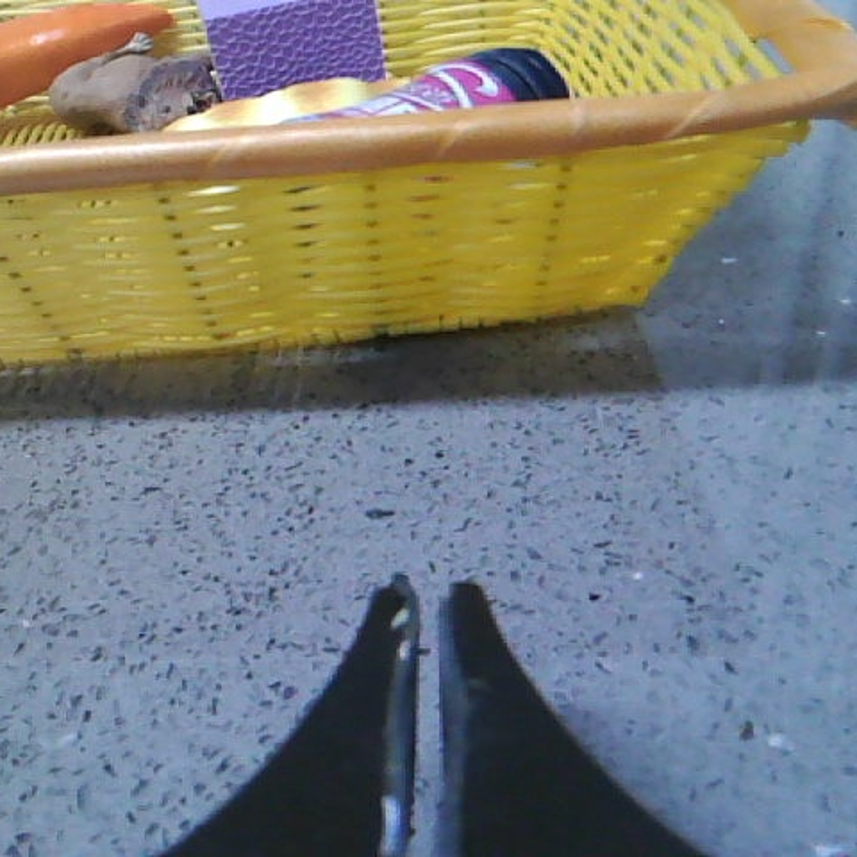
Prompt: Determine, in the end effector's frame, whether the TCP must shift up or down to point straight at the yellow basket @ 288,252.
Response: For pointing at the yellow basket @ 288,252, the required vertical shift in the gripper frame is up.

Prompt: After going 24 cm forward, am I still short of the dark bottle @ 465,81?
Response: No.

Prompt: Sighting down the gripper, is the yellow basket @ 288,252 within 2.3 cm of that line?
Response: No.

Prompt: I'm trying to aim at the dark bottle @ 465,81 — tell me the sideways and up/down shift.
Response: The move is 1.4 cm right and 7.1 cm up.

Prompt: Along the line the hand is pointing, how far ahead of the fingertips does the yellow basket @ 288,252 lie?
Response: Roughly 9.5 cm ahead of the tips.

